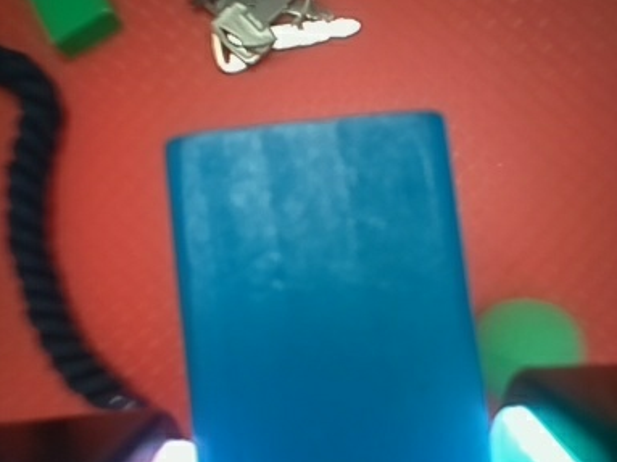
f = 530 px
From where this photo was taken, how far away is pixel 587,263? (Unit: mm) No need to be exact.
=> ~214 mm
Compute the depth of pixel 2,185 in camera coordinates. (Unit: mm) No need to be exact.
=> ~236 mm
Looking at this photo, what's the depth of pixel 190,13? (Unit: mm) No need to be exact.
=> ~236 mm
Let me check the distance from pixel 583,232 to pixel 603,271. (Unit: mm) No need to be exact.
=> ~18 mm
